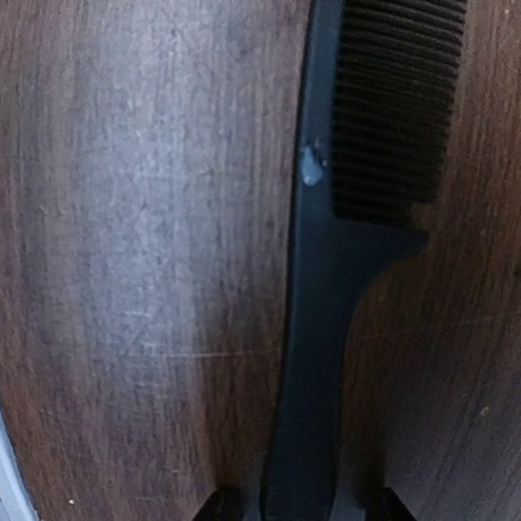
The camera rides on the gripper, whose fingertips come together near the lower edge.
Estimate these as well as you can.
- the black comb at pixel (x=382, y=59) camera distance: 0.06 m
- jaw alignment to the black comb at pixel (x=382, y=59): right by 0.01 m and up by 0.10 m
